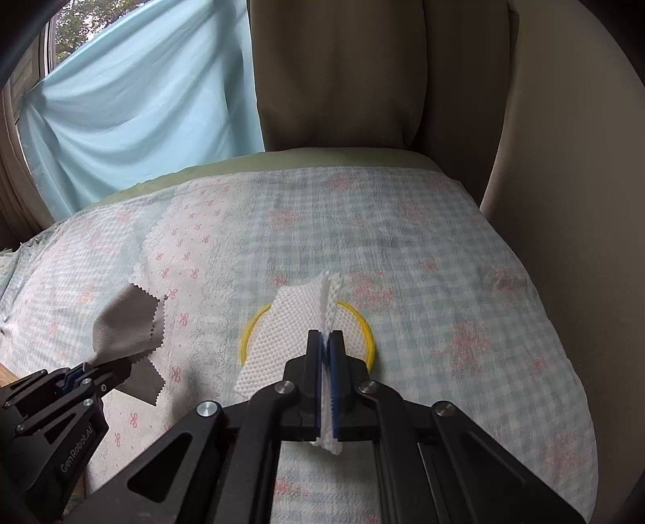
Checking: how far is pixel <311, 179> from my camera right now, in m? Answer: Looks like 0.390 meters.
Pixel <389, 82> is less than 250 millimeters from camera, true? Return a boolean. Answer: False
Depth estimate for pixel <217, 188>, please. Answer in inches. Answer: The camera is 15.6 inches from pixel <217, 188>.
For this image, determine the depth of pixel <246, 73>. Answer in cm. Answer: The camera is 52.0 centimeters from pixel <246, 73>.
